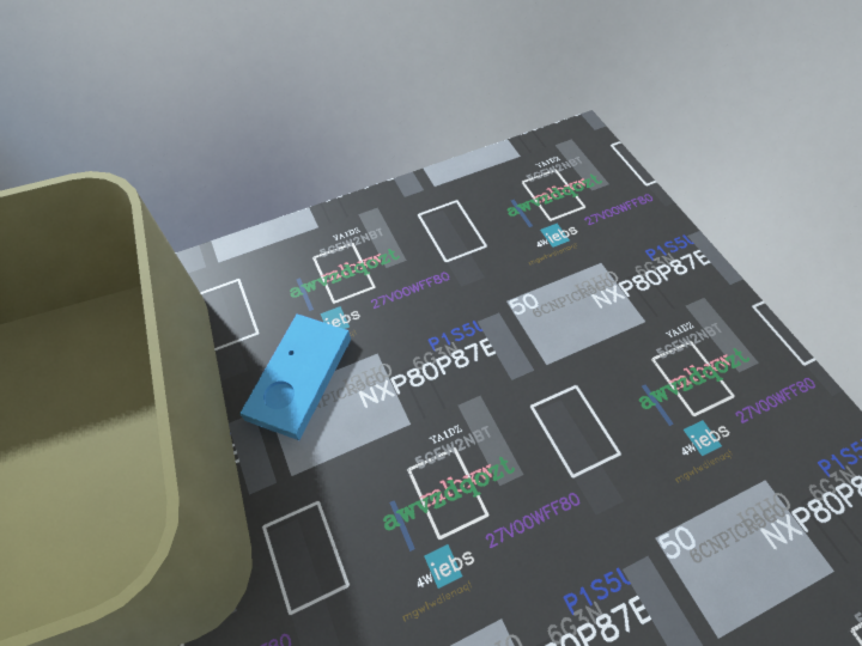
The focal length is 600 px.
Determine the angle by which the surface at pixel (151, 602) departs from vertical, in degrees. 0
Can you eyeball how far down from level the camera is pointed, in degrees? 59
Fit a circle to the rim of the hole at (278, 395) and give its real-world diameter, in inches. 0.9
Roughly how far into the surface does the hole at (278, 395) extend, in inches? 0.2
